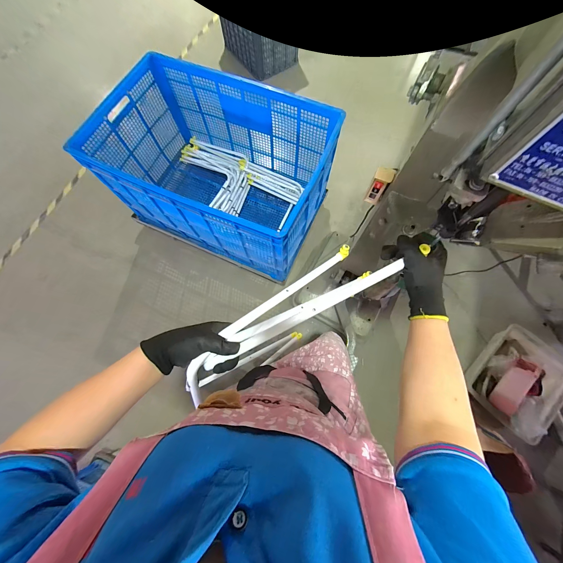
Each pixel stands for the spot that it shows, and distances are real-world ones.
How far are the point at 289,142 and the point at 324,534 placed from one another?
4.898 feet

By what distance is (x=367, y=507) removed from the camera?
166 millimetres

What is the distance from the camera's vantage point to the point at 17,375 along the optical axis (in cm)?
130.5

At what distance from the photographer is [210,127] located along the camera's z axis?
145.3 cm

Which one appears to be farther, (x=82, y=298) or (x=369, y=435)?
(x=82, y=298)

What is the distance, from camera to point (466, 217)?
0.924 ft

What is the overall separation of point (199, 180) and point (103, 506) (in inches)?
67.86

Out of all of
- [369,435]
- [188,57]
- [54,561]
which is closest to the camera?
[54,561]

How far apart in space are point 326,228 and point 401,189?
3.427 ft

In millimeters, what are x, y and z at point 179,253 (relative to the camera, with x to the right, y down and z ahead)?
(-638, -172, 1490)

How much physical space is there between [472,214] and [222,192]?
1.348m

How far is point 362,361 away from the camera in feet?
4.445

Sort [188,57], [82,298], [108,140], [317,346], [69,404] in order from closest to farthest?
[69,404] < [317,346] < [108,140] < [82,298] < [188,57]

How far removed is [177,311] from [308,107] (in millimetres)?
1255

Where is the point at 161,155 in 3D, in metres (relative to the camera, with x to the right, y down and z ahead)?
(-0.737, -0.775, 1.470)

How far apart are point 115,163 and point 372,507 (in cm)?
156.3

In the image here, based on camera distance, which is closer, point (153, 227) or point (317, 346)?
point (317, 346)

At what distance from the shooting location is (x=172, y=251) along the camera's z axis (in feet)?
4.915

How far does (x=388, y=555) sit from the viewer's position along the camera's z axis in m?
0.146

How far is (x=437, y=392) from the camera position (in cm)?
30.0

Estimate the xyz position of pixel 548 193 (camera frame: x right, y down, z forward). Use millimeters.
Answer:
(205, -68, 183)

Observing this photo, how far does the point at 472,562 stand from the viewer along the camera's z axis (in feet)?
0.544

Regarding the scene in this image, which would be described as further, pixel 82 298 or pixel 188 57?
pixel 188 57
